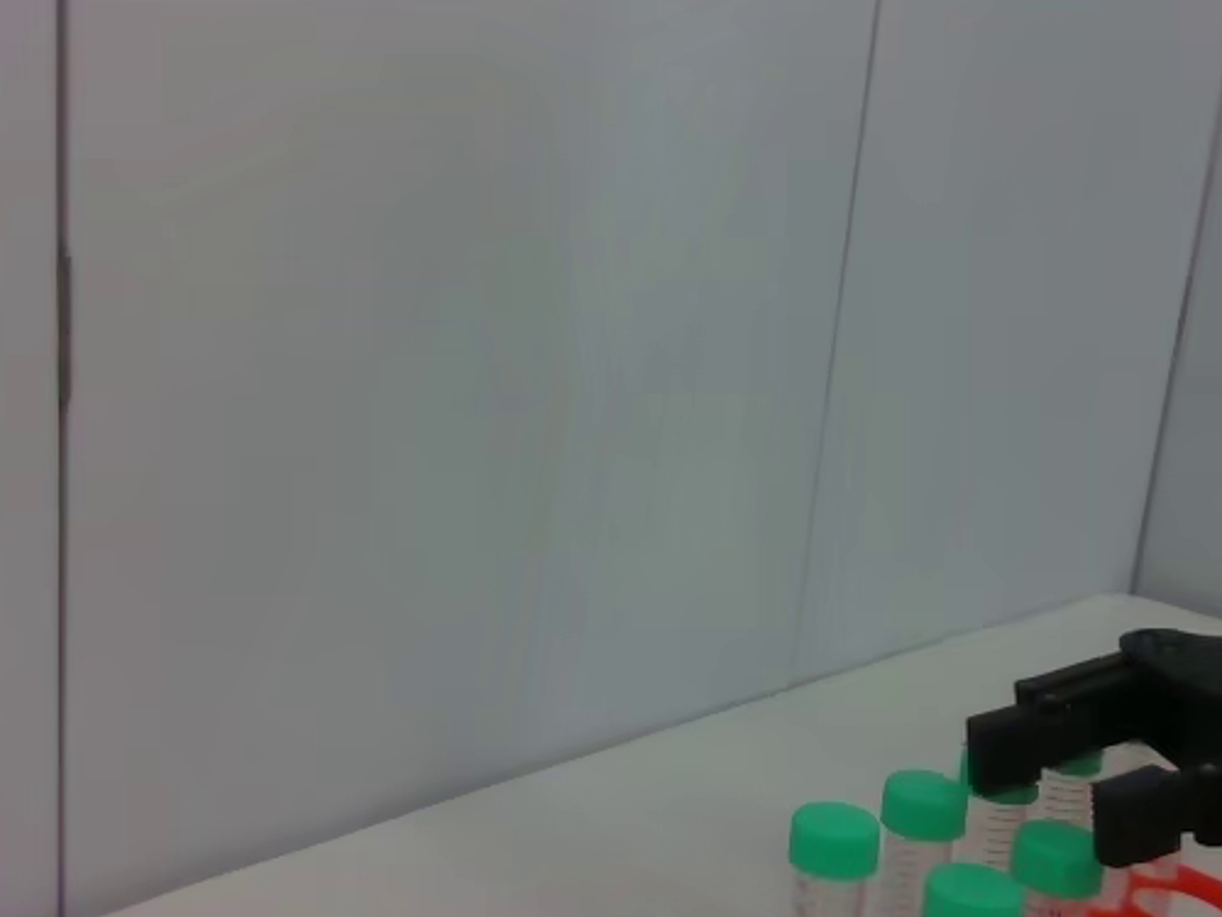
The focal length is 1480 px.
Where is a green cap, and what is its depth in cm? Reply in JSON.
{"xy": [976, 903], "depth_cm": 32.4}
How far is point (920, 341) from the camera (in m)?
0.761
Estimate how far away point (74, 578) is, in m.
0.464
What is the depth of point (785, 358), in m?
0.686
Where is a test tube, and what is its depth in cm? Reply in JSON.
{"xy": [834, 839], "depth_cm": 35.1}
